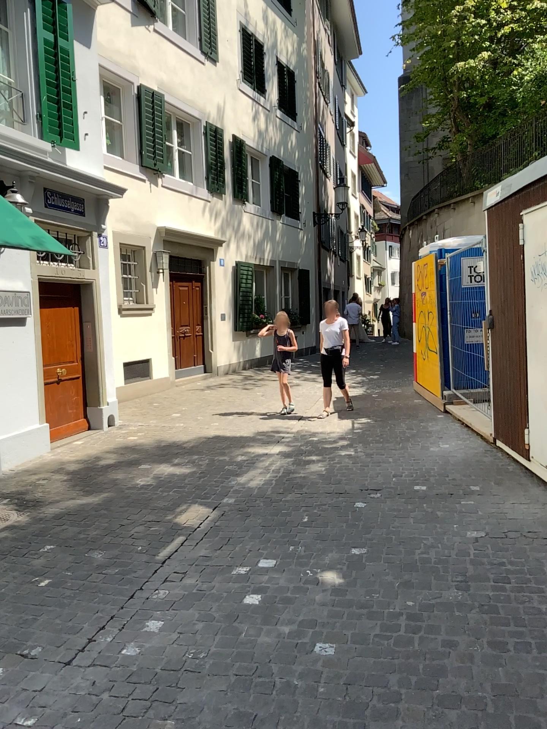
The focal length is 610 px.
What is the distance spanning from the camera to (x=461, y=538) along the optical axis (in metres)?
3.87

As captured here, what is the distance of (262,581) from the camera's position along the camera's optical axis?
344cm

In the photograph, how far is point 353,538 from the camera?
13.0 ft

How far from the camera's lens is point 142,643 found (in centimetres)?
287

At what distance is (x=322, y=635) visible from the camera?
2850 mm

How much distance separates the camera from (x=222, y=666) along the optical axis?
2.65 metres

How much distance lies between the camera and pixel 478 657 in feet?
8.50

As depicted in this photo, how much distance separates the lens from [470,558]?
3568mm

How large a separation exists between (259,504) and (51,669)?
2250mm

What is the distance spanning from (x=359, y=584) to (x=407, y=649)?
0.66 metres

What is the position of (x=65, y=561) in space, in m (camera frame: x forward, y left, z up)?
(3.83, 1.32, -1.25)

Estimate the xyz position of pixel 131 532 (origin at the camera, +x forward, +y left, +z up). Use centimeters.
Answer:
(427, 101, -120)

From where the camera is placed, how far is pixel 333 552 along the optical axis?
12.4 ft

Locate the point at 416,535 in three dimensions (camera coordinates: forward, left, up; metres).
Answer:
(3.94, -0.92, -1.12)

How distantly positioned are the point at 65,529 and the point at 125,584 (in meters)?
1.06
